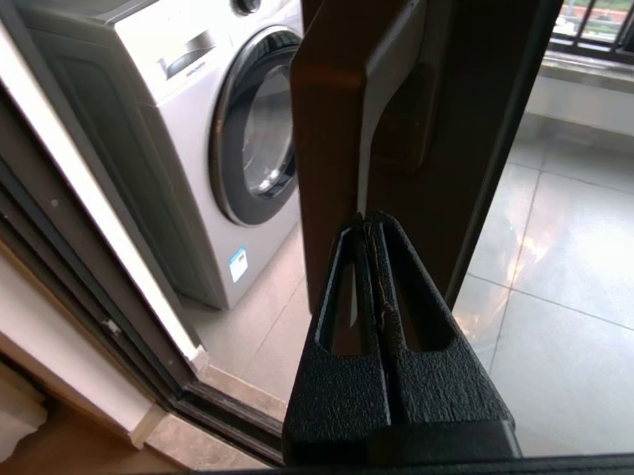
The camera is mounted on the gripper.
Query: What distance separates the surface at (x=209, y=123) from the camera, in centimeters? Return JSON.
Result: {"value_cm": 83.9}
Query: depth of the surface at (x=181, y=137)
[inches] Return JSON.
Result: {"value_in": 31.2}
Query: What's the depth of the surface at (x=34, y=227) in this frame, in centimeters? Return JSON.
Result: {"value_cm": 57.8}
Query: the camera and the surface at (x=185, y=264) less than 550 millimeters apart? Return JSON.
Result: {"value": false}
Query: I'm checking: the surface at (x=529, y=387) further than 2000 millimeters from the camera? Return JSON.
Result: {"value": false}
